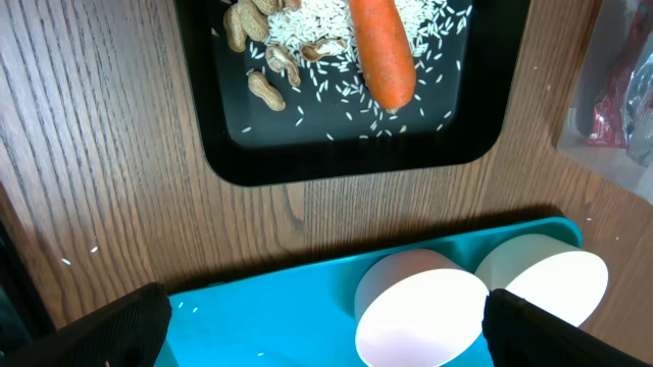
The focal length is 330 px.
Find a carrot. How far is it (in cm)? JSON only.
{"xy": [384, 47], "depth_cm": 18.6}
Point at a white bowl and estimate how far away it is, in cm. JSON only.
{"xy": [554, 274], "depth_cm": 28.1}
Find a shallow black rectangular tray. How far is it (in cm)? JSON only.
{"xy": [282, 154], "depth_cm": 22.9}
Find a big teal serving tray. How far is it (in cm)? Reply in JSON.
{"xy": [268, 320], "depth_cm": 30.1}
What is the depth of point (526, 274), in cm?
27.9
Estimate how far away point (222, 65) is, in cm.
19.9
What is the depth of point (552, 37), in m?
0.236
